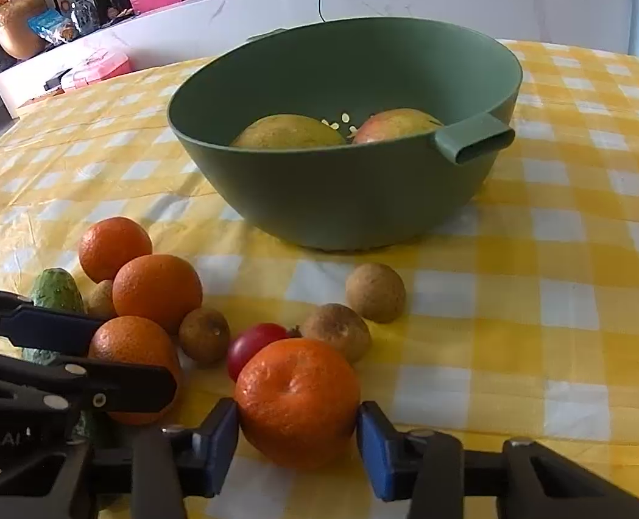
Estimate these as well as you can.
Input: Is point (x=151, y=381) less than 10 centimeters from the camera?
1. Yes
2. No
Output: 2.
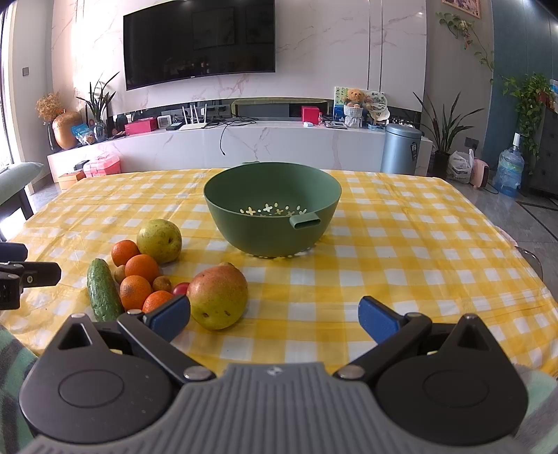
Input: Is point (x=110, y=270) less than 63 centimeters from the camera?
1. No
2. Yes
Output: 2.
